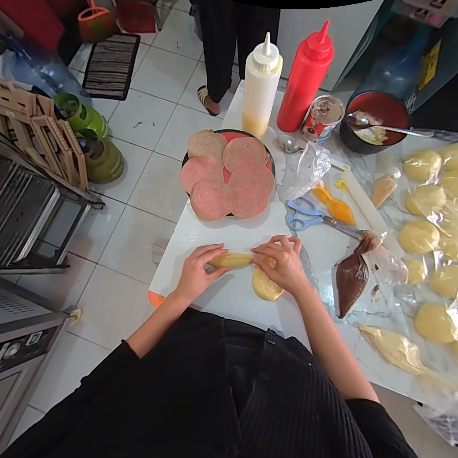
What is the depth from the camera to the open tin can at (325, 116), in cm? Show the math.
Edges: (331, 95), (308, 141)
Real size across the line of sight: about 12.3 cm
Apparent size = sqrt((331 - 308)^2 + (141 - 95)^2) = 51 px
Focal length: about 210 px
Depth = focal length * real size / apparent size = 210 * 12.3 / 51 = 50.6 cm
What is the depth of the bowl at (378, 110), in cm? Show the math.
Edges: (340, 124), (409, 124)
Real size across the line of sight: about 16.8 cm
Apparent size = 409 - 340 = 69 px
Depth = focal length * real size / apparent size = 210 * 16.8 / 69 = 51.1 cm
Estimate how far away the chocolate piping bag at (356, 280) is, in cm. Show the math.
Edges: (369, 231), (337, 317)
Real size across the line of sight: about 19.7 cm
Apparent size = sqrt((369 - 337)^2 + (317 - 231)^2) = 92 px
Depth = focal length * real size / apparent size = 210 * 19.7 / 92 = 45.0 cm
